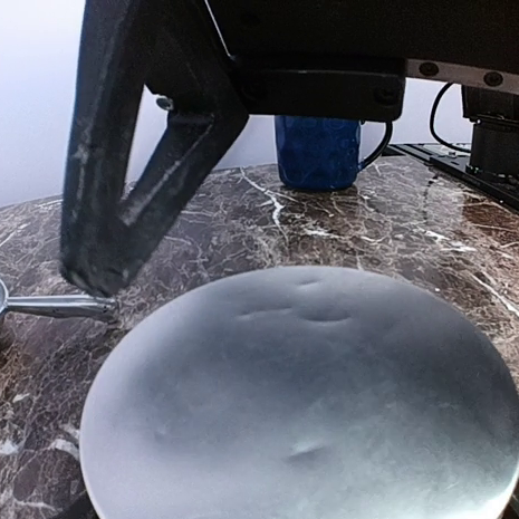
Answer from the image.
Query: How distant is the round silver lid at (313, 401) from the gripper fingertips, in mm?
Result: 43 mm
